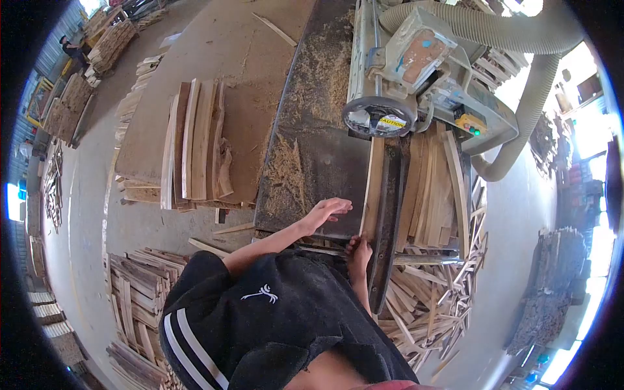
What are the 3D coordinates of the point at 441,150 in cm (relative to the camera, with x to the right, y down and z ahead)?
(46.9, -13.8, 63.7)

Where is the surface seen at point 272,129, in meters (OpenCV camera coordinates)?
(-0.154, -0.202, 0.672)

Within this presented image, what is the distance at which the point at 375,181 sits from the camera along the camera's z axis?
655mm

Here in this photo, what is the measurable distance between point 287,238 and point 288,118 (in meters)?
0.423

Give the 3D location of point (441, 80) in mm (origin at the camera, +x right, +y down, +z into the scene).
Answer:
(381, -324, 456)

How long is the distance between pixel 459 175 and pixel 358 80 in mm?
500

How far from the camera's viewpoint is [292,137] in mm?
669

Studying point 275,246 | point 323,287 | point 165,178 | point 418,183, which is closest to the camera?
point 323,287

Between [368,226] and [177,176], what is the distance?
2.155ft

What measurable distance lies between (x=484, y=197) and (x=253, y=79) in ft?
8.019

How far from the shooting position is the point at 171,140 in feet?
1.873

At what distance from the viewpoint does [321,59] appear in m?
0.730

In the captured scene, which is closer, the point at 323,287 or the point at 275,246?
the point at 323,287

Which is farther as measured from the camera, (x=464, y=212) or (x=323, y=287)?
(x=464, y=212)

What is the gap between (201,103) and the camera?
60.9cm

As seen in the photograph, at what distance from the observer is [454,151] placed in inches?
23.59

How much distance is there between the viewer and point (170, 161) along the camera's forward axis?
556mm

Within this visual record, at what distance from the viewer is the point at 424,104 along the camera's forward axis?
56.4 centimetres

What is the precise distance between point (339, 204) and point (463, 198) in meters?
0.507

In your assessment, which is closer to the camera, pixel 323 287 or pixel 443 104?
pixel 323 287

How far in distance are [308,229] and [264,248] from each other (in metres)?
0.125

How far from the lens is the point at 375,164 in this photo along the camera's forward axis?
66.8 centimetres

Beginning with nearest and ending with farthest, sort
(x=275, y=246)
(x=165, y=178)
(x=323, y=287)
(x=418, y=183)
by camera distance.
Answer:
(x=323, y=287), (x=275, y=246), (x=165, y=178), (x=418, y=183)
